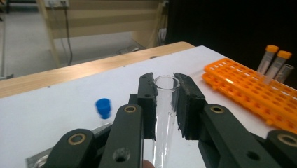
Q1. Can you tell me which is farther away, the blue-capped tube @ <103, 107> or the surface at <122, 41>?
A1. surface at <122, 41>

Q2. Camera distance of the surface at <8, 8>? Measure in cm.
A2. 295.4

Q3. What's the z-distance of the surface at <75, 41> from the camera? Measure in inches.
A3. 76.5

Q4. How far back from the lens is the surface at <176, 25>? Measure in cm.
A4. 144.3

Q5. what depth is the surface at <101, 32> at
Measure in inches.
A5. 61.4

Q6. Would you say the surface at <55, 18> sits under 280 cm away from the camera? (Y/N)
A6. Y

